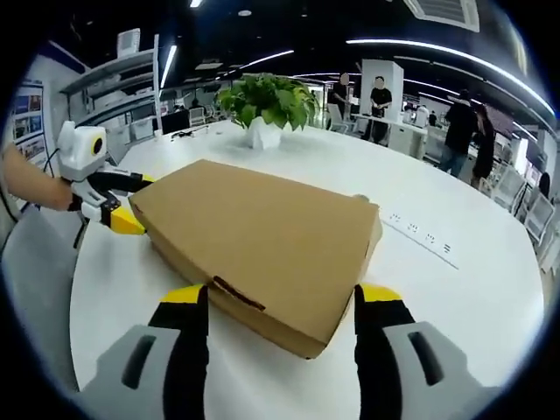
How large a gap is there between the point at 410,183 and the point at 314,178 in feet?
0.979

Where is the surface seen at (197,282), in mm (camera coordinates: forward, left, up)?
(145, 75, -68)

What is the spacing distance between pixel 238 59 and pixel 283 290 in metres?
6.644

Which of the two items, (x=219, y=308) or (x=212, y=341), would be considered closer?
(x=212, y=341)

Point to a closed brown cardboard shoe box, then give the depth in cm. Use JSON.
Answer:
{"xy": [262, 241], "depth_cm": 13.8}

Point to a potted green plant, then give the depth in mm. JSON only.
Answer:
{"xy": [266, 103], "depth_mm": 539}

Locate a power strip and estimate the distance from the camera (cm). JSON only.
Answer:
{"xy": [421, 238], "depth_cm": 25.5}

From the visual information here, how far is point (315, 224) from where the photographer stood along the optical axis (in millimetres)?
152

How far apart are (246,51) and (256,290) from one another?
6.062m

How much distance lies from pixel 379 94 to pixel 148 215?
4.346 meters

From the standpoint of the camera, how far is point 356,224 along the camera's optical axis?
0.151m

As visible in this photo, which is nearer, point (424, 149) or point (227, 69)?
point (424, 149)

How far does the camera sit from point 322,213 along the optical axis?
16.6 cm

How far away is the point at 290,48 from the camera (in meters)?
3.773

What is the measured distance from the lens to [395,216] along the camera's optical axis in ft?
1.022

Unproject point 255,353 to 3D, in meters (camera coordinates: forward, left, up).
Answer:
(0.133, 0.023, -0.140)

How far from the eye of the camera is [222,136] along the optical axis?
3.059 feet

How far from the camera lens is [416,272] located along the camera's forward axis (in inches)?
7.82

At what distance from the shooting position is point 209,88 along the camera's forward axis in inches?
206.70

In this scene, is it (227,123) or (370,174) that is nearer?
(370,174)
